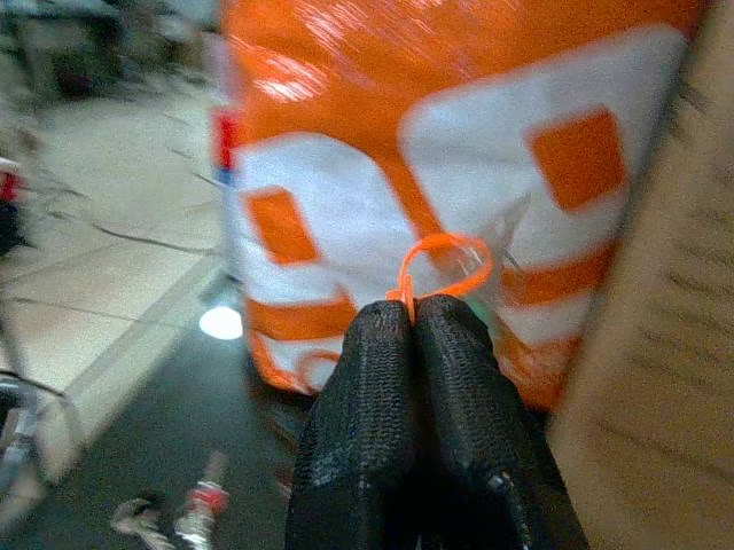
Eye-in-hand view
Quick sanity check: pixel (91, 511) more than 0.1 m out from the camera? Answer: yes
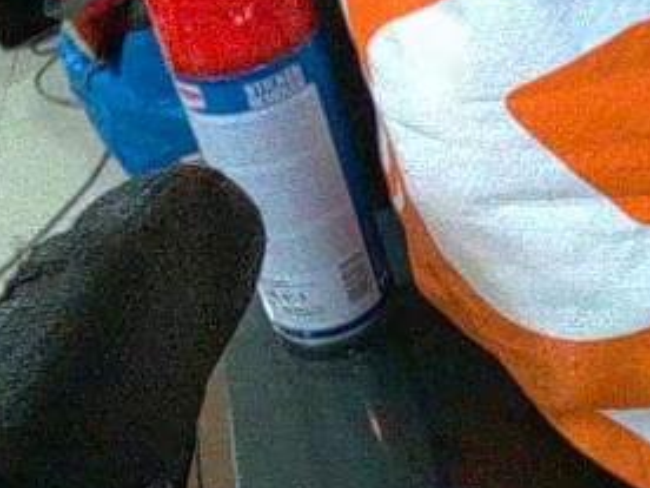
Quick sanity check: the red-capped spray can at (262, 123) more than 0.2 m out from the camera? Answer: yes
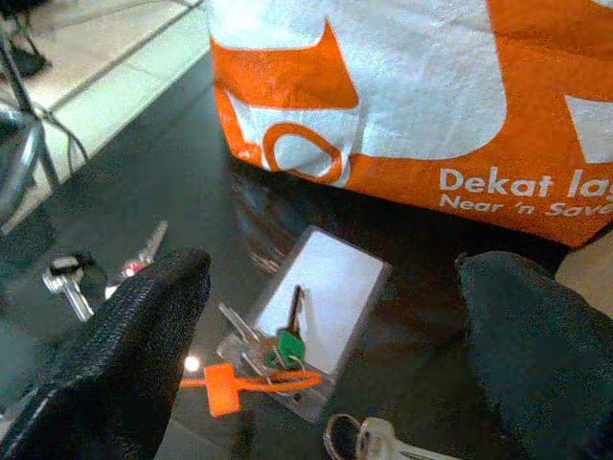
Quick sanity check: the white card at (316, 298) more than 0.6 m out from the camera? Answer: no
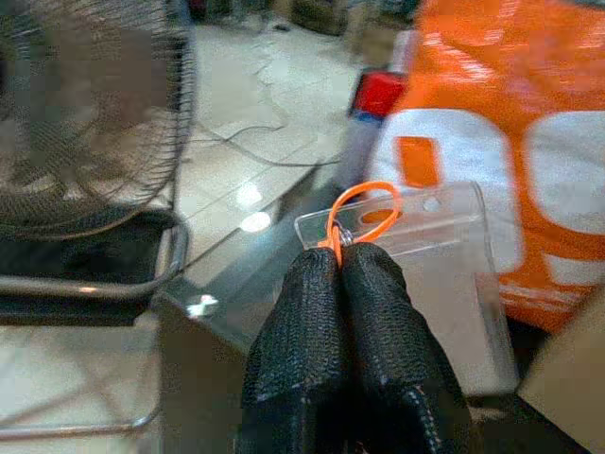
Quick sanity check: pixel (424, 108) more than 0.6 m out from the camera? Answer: no
